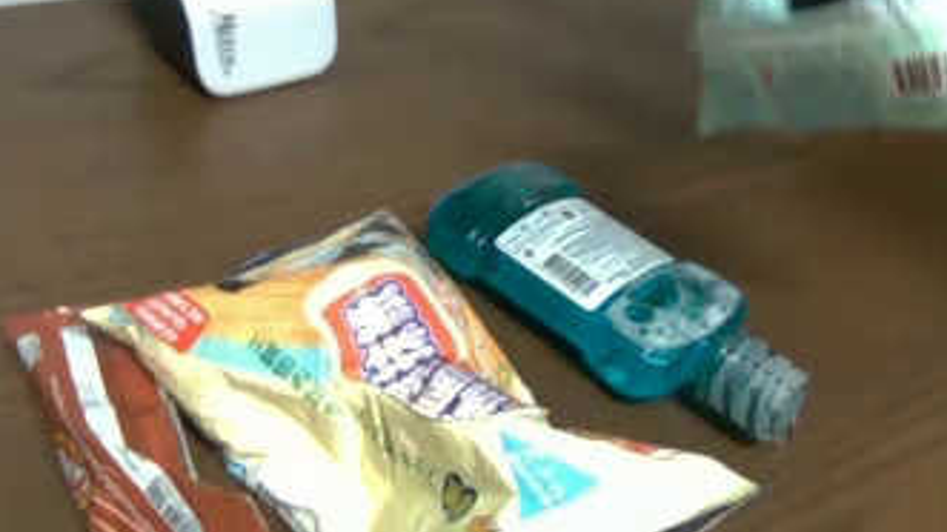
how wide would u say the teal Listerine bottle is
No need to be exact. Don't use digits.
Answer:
six centimetres
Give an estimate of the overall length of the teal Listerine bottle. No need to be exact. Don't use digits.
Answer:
seventeen centimetres
